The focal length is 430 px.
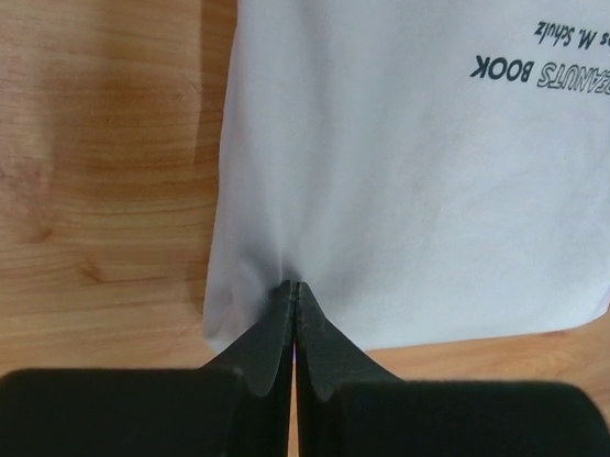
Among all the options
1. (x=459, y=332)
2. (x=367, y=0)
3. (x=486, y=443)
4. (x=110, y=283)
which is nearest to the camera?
(x=486, y=443)

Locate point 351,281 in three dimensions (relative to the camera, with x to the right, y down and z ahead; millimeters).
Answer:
(16, 18, 146)

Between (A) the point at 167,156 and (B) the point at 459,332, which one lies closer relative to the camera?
(A) the point at 167,156

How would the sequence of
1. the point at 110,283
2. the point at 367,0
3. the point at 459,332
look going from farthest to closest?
the point at 459,332 > the point at 110,283 > the point at 367,0

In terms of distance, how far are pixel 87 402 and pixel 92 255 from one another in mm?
108

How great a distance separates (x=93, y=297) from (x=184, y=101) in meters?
0.069

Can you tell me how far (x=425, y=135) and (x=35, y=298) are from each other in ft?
0.417

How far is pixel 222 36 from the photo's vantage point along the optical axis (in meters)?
0.113

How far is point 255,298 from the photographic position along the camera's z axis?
0.436 feet

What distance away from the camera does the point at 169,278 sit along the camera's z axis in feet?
0.465

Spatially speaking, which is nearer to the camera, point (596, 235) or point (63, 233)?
point (63, 233)

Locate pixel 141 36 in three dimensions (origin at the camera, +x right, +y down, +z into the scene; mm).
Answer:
(-41, -48, 106)

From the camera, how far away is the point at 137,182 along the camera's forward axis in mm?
123

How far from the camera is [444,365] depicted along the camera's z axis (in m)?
0.233

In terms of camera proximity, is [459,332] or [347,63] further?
[459,332]

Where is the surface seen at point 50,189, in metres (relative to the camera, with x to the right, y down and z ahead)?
(-0.069, -0.011, 0.114)

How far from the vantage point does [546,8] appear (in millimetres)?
121

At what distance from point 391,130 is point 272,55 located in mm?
39

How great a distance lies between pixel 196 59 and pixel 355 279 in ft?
0.275

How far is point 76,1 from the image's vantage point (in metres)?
0.097

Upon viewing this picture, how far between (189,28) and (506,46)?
87 millimetres

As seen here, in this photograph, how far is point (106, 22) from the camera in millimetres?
101

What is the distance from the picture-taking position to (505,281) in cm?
17.2
